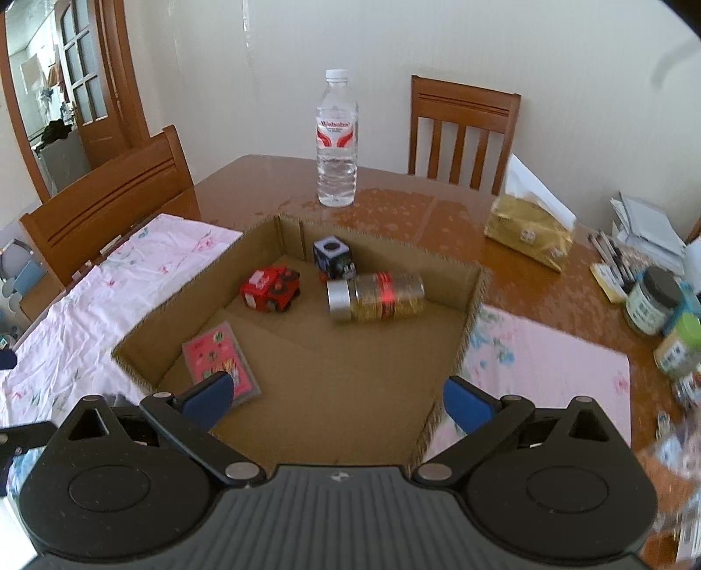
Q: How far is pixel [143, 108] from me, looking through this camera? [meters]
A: 1.504 m
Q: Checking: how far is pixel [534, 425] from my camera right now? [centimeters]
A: 7.6 cm
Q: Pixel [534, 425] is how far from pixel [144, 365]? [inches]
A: 12.0 in
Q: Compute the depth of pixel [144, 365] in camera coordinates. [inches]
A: 10.3 in
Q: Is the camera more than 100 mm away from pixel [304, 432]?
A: yes
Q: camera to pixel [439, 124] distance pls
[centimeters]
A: 99.5 cm
